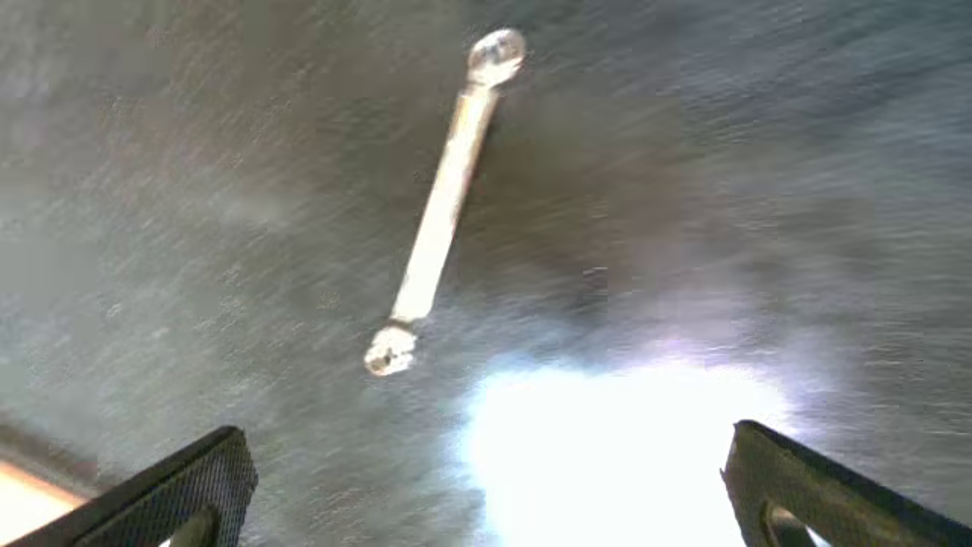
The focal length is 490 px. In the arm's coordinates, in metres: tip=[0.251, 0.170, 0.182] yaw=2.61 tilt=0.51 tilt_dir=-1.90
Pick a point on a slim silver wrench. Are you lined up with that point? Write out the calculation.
Slim silver wrench: at (438, 213)
Spot straight below the gripper: (534, 352)
Gap right in the image: about -0.055 m
Gap up in the image: about 0.077 m
Image right, in the arm's axes = (cos(yaw), sin(yaw)) = (cos(2.61), sin(2.61)) = (-0.862, 0.507)
Image up, in the arm's axes = (-sin(yaw), cos(yaw)) = (-0.507, -0.862)
Move = gap right * image right + gap up * image up = -0.055 * (-0.862, 0.507) + 0.077 * (-0.507, -0.862) = (0.008, -0.094) m
New position = tip + move = (0.251, 0.170) + (0.008, -0.094) = (0.259, 0.076) m
Length of the move = sqrt(0.008^2 + (-0.094)^2) = 0.094 m
Lined up (within 0.02 m)? 0.094 >= 0.02, so no
